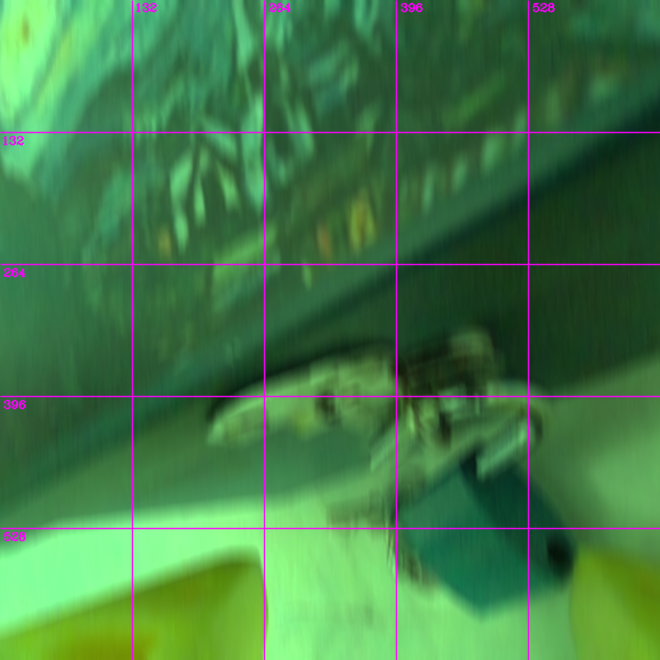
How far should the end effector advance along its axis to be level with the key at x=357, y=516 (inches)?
1.5 in

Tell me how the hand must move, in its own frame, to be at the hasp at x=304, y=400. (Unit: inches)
left: 0.4 in / up: 1.6 in / back: 0.6 in

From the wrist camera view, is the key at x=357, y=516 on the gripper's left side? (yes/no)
yes

